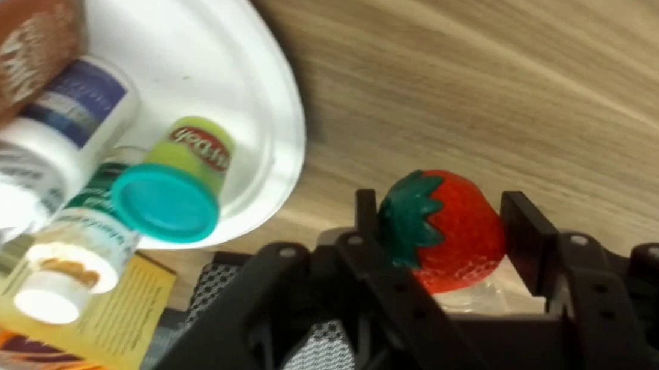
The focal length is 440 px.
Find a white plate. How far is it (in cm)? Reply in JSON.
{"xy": [178, 30], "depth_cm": 21.1}
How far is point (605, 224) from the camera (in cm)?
28.9
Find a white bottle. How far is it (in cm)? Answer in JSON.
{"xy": [36, 164], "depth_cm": 17.5}
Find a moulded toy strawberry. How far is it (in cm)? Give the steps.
Location: (442, 232)
Edges: (401, 179), (477, 281)
Size in pixels = sqrt((477 - 401)^2 + (281 - 179)^2) = 127 px
Physical size: about 4.4 cm
Depth = focal length * physical size / size in pixels = 440 * 4.4 / 127 = 15.2 cm
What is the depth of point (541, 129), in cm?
24.2
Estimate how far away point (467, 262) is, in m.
0.145
